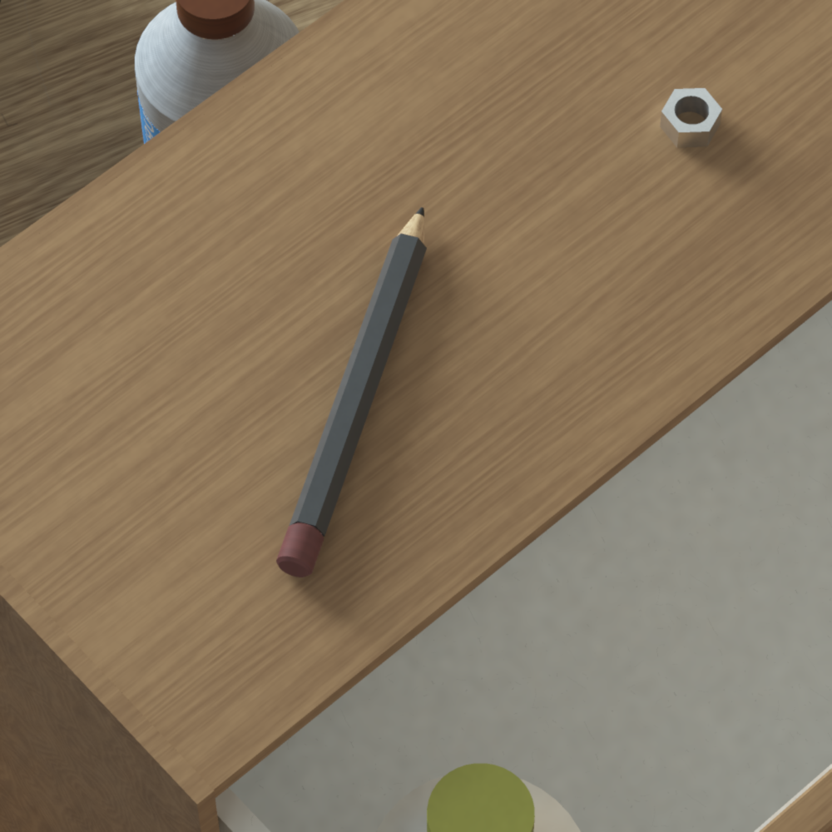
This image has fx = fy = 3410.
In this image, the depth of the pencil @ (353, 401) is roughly 38.8 inches.
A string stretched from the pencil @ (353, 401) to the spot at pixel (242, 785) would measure 7.2 inches.
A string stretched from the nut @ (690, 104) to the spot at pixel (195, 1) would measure 12.2 inches.
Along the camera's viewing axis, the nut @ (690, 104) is 41.1 inches out.
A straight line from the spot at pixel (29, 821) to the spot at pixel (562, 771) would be 7.1 inches long.
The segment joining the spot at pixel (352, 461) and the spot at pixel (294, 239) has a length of 3.1 inches.
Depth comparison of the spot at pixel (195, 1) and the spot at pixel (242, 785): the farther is the spot at pixel (195, 1).
